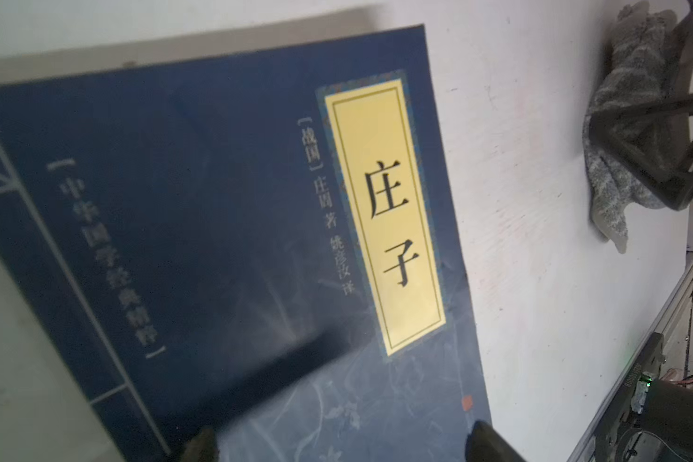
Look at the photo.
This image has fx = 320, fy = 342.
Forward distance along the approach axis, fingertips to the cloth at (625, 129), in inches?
Around 6.7 inches
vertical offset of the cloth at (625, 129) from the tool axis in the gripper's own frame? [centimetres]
6.6 centimetres up
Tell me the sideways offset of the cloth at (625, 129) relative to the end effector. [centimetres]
19.5 centimetres to the right
